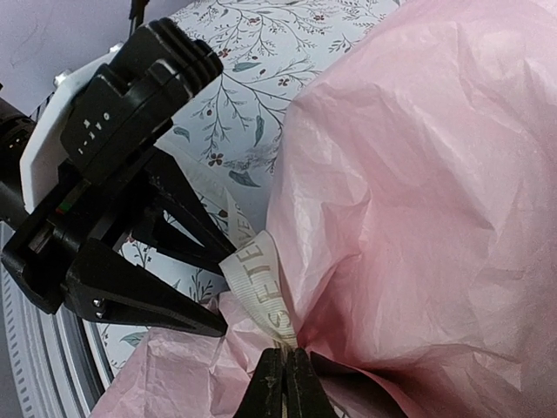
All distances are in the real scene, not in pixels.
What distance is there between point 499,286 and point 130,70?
115mm

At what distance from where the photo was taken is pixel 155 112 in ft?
0.207

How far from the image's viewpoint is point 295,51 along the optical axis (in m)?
0.293

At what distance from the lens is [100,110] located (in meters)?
0.063

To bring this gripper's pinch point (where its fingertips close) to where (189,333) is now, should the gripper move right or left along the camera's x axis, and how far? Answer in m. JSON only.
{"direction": "left", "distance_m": 0.050}

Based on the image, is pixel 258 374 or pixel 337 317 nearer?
pixel 258 374

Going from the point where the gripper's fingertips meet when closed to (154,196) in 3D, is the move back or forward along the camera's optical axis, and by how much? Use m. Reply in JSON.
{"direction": "forward", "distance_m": 0.051}

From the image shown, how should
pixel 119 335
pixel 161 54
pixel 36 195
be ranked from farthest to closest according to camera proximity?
pixel 119 335 > pixel 36 195 > pixel 161 54

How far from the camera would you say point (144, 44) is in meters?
0.060

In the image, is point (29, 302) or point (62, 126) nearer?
point (62, 126)

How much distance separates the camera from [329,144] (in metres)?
0.106

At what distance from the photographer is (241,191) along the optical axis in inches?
9.12

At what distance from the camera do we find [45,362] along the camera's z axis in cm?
20.5

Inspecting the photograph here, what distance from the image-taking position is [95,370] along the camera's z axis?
7.83 inches

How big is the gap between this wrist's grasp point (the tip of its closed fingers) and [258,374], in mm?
21

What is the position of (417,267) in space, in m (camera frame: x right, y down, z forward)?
(0.046, 0.020, 0.091)

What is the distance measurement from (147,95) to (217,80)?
0.888 ft

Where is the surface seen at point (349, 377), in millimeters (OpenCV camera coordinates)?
(28, 69, 104)

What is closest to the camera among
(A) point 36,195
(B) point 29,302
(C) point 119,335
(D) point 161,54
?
(D) point 161,54

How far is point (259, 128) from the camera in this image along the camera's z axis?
25.5cm

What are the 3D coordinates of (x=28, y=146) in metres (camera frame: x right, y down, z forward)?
(-0.084, -0.020, 0.073)

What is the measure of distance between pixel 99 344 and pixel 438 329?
0.256m

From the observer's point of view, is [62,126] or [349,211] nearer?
[62,126]

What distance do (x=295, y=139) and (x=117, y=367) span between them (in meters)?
0.222

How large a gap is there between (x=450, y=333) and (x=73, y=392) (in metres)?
0.296

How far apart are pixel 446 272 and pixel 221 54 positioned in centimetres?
34.2

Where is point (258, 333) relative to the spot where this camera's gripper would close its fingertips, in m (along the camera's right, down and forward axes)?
(-0.010, -0.003, 0.016)
